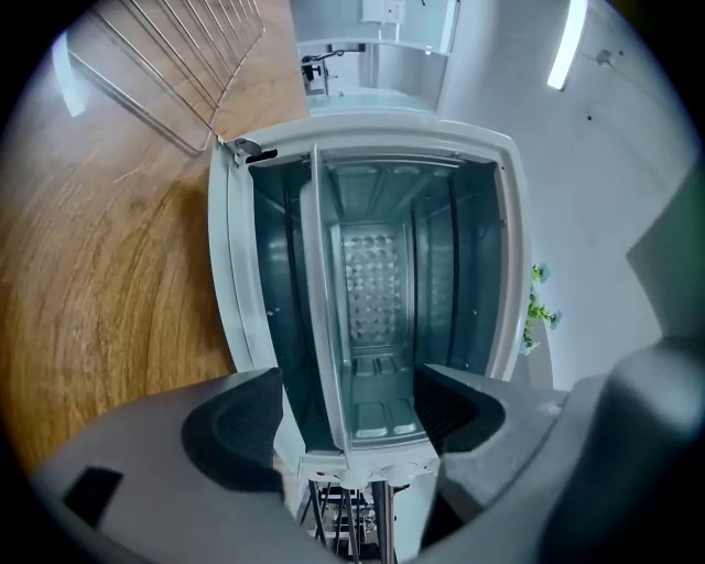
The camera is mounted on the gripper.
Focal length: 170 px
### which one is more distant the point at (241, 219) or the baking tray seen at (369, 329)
the baking tray seen at (369, 329)

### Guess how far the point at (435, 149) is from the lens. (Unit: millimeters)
102 millimeters

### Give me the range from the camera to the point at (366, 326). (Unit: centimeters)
39.0 centimeters

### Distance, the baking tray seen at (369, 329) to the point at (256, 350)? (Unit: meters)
0.307 meters

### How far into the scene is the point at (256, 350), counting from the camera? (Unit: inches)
4.5 inches

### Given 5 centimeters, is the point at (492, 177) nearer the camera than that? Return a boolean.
false

